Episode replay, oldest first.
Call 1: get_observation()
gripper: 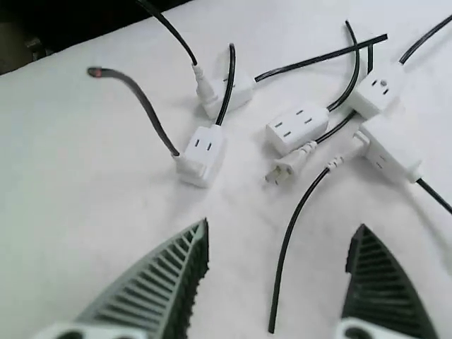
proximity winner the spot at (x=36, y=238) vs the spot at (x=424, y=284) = The spot at (x=424, y=284).
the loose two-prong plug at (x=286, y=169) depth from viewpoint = 267 mm.
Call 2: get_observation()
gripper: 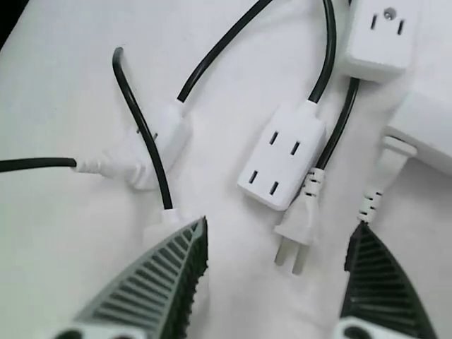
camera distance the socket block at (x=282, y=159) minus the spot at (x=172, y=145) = -26 mm.
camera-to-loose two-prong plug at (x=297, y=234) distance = 152 mm.
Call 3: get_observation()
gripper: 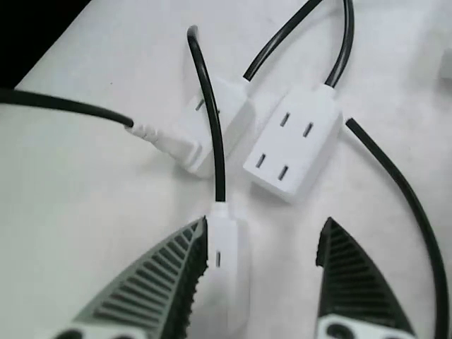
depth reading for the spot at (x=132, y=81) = 227 mm.
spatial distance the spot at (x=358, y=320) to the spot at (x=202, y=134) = 117 mm.
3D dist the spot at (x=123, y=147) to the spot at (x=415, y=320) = 184 mm.
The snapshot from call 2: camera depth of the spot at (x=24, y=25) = 248 mm.
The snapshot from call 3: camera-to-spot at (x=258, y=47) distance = 200 mm.
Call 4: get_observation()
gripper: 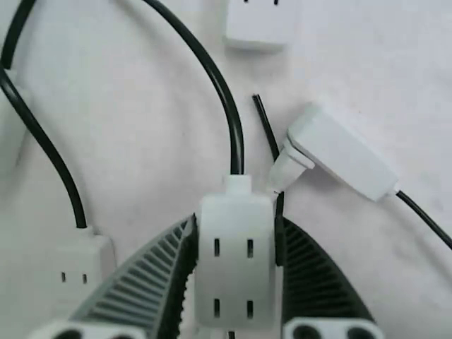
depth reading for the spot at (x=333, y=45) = 165 mm.
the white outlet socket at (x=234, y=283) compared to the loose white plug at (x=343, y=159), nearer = The white outlet socket.
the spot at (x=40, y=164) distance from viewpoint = 191 mm.
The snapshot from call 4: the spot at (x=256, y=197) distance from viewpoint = 120 mm.
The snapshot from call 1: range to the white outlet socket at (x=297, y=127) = 274 mm.
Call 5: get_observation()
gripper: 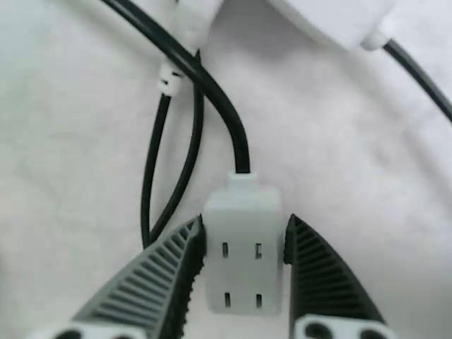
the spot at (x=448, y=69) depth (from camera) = 114 mm.
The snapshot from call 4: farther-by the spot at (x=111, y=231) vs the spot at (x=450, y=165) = 31 mm.
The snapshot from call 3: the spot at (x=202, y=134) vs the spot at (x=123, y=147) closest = The spot at (x=202, y=134).
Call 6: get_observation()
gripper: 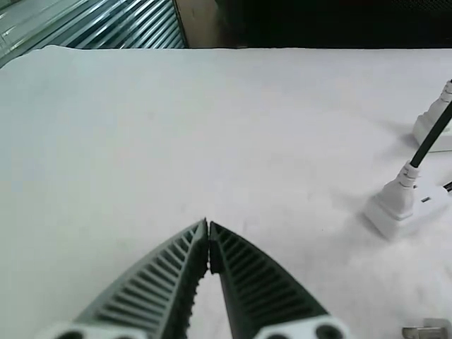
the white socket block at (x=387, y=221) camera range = 190 mm.
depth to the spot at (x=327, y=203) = 211 mm.
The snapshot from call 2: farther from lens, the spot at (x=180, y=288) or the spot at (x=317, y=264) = The spot at (x=317, y=264).
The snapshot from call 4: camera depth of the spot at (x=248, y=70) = 172 mm.
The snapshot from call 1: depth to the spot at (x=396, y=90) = 274 mm.
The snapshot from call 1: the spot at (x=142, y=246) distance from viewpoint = 271 mm.
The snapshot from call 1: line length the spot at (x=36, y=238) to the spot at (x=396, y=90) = 342 mm.
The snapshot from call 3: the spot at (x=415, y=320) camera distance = 139 mm.
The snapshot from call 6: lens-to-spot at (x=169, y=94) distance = 295 mm.
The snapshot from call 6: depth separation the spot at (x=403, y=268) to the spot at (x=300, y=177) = 45 mm.
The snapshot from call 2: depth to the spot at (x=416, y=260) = 139 mm.
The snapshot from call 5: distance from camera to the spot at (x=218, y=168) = 139 mm.
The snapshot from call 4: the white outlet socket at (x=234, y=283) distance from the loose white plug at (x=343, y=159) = 79 mm.
